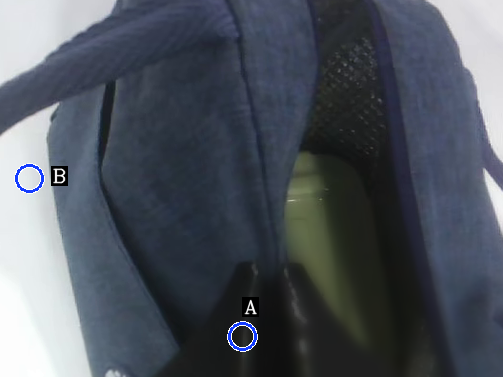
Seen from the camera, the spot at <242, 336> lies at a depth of 3.5 inches.
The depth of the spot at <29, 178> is 8.7 inches.
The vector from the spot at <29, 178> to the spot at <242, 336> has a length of 6.7 inches.
